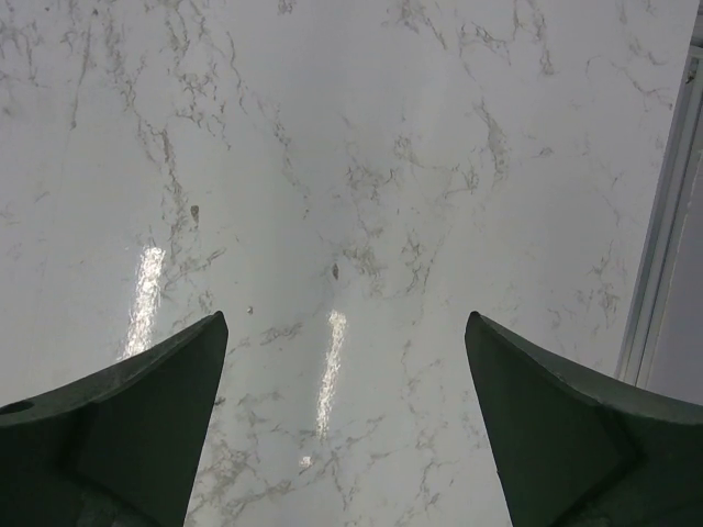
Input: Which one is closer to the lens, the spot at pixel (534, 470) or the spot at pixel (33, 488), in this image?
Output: spot at pixel (33, 488)
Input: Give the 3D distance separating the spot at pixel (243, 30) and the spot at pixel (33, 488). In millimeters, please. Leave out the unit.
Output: 379
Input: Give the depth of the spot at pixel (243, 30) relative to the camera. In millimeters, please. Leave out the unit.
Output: 359
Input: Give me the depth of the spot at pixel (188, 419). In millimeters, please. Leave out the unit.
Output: 115
